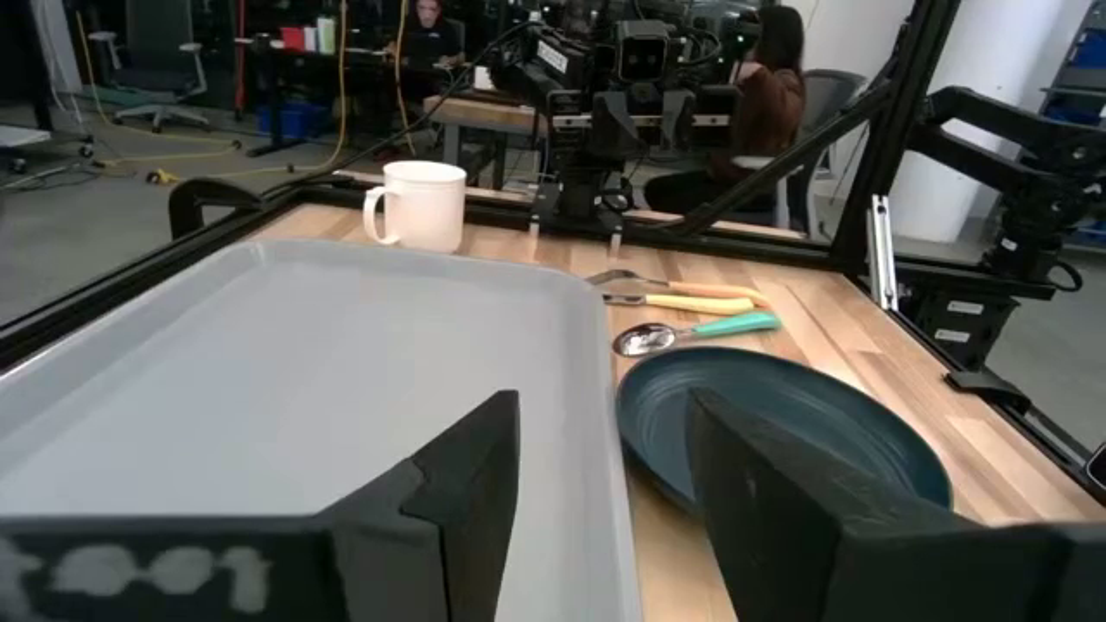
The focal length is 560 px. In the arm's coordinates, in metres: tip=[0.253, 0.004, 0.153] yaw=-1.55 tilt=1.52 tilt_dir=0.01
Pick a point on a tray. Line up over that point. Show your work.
Tray: pixel (294, 382)
Where the gripper would land: below the picture
Error right in the picture ≈ -0.173 m
Error up in the picture ≈ 0.242 m
Picture right, in the arm's axes = (cos(yaw), sin(yaw)) = (cos(-1.55), sin(-1.55)) = (0.021, -1.000)
Picture up, in the arm's axes = (-sin(yaw), cos(yaw)) = (1.000, 0.021)
Move = error right × picture right + error up × picture up = -0.173 × (0.021, -1.000) + 0.242 × (1.000, 0.021) = (0.238, 0.178) m
New position = tip + move = (0.253, 0.004) + (0.238, 0.178) = (0.491, 0.182) m
Distance to move = √(0.238² + 0.178²) = 0.297 m
Lined up to begin with (within 0.02 m)? 0.297 ≥ 0.02, so no
